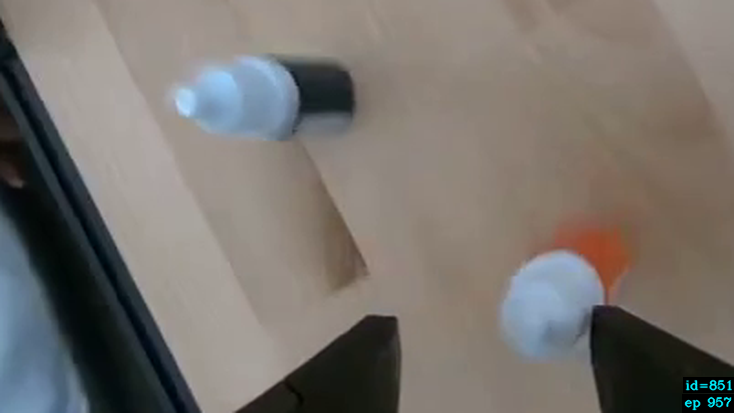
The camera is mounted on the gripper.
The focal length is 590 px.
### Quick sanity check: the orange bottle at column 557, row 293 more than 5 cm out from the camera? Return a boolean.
True

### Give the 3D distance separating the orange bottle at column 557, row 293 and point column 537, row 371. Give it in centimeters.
5.2 cm.

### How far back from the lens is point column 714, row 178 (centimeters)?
11.5 cm.

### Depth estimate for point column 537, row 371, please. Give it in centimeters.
14.4 cm.

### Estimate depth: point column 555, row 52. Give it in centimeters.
12.9 cm.

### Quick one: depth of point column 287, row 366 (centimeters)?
19.0 cm.

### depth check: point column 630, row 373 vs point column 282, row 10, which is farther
Point column 282, row 10.

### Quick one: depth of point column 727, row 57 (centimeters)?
11.1 cm.

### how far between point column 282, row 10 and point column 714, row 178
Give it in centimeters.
11.8 cm.

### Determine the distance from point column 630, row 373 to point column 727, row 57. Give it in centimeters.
7.0 cm.

